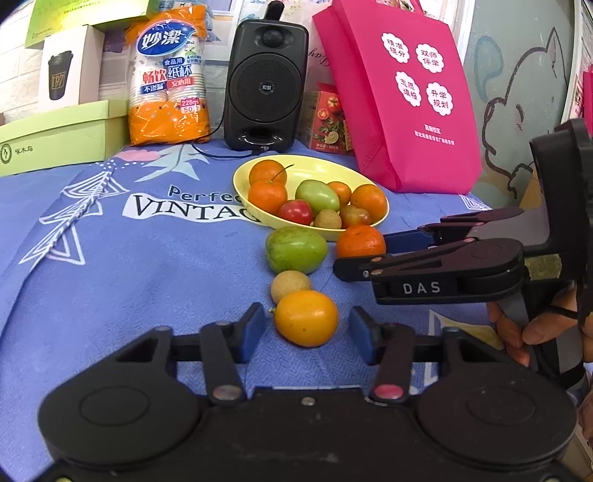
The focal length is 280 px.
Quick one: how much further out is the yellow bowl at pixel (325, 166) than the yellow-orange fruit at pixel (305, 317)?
About 244 mm
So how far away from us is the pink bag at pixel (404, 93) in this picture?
About 399 mm
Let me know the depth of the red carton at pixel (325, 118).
About 452 mm
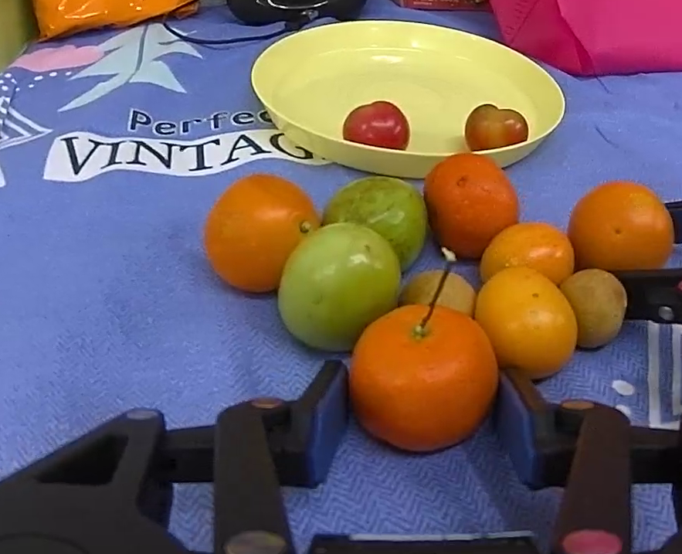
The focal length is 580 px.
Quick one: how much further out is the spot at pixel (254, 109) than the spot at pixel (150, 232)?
About 91 mm
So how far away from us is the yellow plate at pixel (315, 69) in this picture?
About 352 mm
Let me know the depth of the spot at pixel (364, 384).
About 146 mm
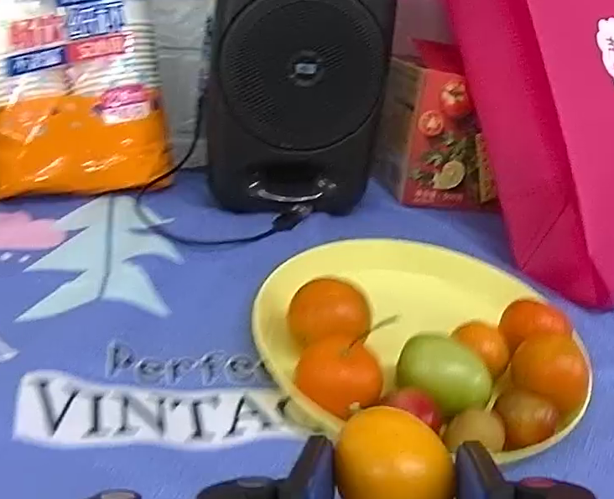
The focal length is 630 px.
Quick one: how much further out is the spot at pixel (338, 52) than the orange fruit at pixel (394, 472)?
About 286 mm
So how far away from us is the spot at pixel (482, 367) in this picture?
About 281 mm
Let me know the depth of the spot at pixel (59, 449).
About 234 mm
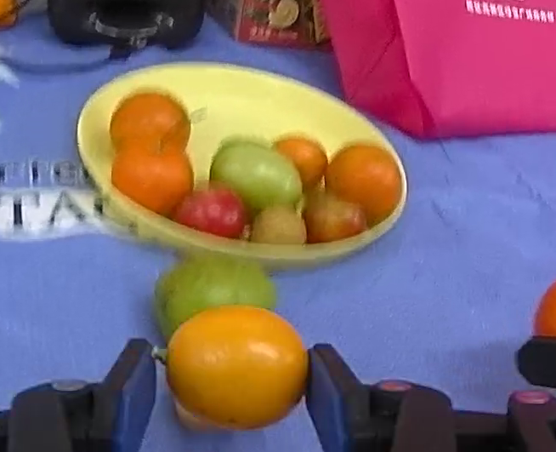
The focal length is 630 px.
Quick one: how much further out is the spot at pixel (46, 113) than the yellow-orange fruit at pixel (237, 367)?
About 221 mm
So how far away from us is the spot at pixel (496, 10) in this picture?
About 468 mm
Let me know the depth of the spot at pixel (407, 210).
About 361 mm
